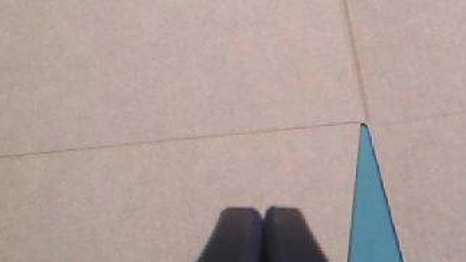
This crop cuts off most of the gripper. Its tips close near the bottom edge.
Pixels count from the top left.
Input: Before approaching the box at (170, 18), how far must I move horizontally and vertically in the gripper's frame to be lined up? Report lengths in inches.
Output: 1.7 in left; 1.0 in down
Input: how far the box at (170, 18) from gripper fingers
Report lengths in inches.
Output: approx 9.4 in
